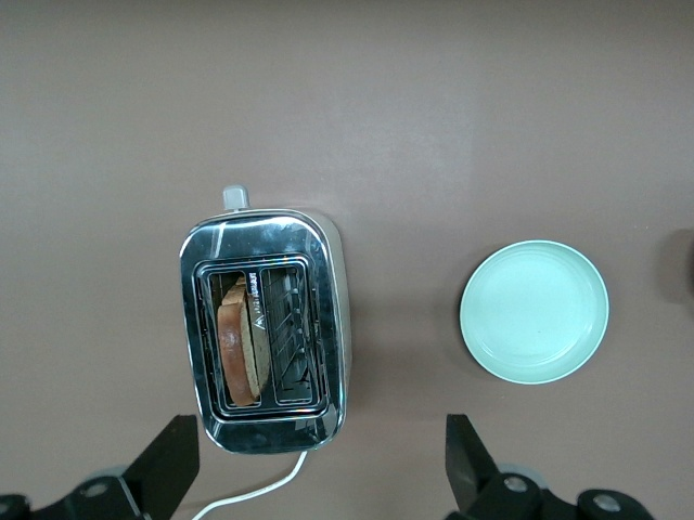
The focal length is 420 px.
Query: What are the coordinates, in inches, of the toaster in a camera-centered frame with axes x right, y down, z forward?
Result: [-3.3, 0.6, 16.2]
